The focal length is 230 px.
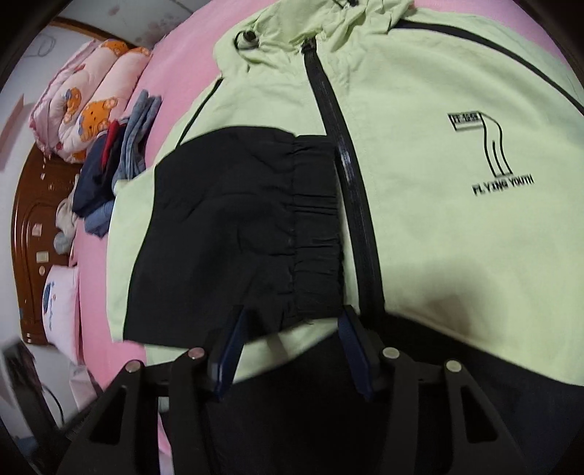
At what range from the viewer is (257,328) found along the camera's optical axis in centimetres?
12.8

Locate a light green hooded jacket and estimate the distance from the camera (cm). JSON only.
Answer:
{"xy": [437, 226], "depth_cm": 9.7}

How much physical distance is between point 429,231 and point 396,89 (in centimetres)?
10.0

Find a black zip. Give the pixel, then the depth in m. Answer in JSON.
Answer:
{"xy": [351, 175], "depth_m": 0.119}

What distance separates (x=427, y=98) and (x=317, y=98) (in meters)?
0.078

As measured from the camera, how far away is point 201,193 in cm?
15.6

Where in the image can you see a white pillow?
(60,311)

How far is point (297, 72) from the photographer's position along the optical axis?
0.143 meters

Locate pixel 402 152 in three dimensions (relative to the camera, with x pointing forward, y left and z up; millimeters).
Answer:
(108, -63, 56)

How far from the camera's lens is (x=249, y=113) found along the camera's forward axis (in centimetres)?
15.9

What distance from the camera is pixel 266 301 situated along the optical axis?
12.7 cm

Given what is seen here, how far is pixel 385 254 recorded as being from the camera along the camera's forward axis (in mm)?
109

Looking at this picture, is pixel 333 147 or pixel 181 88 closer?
pixel 333 147

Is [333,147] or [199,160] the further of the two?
[199,160]

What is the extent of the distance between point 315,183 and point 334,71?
3.99 inches

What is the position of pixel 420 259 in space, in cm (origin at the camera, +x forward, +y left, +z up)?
(10.0, -6.4, -0.5)

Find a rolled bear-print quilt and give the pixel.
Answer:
(92, 102)

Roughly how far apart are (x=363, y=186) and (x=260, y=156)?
0.229ft

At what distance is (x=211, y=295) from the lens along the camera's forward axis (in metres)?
0.140

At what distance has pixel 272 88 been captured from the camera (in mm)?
152

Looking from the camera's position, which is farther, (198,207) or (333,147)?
(198,207)

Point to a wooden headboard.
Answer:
[26, 219]
